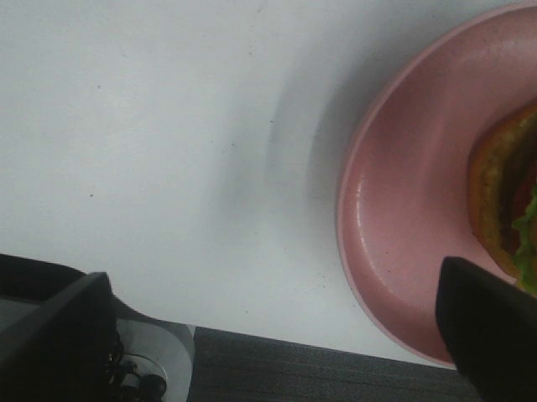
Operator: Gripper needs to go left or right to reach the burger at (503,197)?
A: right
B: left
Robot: A
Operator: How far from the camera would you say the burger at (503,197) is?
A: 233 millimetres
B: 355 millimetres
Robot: A
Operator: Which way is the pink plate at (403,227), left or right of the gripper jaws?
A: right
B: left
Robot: A
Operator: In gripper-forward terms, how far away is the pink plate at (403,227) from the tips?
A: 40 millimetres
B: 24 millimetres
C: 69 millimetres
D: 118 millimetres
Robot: D
